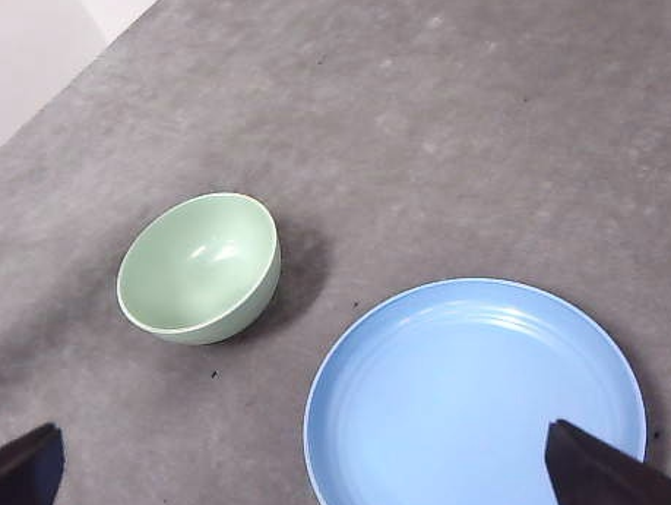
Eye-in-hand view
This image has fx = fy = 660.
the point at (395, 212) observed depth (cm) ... 55
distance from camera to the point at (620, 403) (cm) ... 39
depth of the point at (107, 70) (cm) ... 84
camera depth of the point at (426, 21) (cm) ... 70
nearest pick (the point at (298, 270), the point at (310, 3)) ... point at (298, 270)
